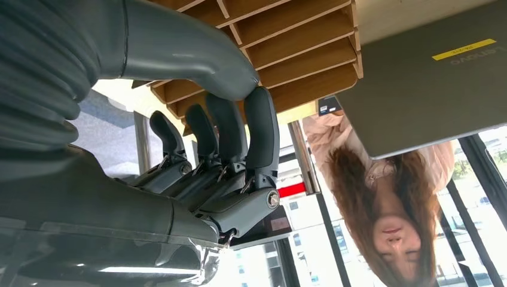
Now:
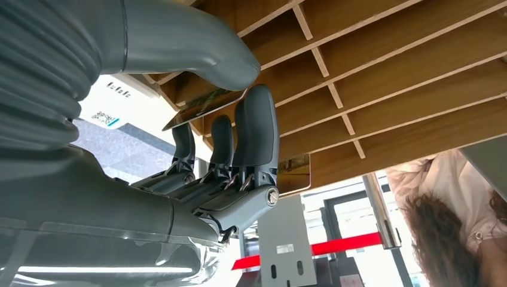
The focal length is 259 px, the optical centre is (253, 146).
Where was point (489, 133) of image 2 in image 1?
[341, 86]
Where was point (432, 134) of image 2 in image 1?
[311, 87]
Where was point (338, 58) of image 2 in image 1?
[247, 32]
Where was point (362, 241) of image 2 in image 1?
[289, 191]
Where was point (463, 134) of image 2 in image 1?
[328, 87]
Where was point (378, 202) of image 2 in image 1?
[303, 157]
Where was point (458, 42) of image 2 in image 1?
[321, 26]
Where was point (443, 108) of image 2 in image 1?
[313, 69]
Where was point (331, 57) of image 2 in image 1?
[243, 30]
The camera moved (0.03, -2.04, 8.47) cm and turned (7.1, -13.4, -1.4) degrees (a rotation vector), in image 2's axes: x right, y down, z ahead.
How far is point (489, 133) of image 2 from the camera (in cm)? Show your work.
Match in image 1: (341, 86)
Lens distortion: small
Corrected for the turn = (341, 86) rotated by (-7.1, 13.4, 1.4) degrees = (414, 117)
Shift in x = 414 − 489 = -75 px
Pixels from centre = 414 − 253 = 161 px
Depth = (focal length × move right − pixels from centre × move ahead) / shift = (259 × 0.03 − 161 × 8.47) / (-75) = (7.77 − 1363.67) / (-75) = -1355.9 / (-75) = 18.1 cm
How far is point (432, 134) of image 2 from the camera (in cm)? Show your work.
Match in image 1: (311, 87)
Lens distortion: small
Corrected for the turn = (311, 87) rotated by (-7.1, 13.4, 1.4) degrees = (379, 119)
Shift in x = 379 − 432 = -53 px
Pixels from centre = 379 − 253 = 126 px
Depth = (focal length × move right − pixels from centre × move ahead) / shift = (259 × 0.03 − 126 × 8.47) / (-53) = (7.77 − 1067.22) / (-53) = -1059.45 / (-53) = 20.0 cm
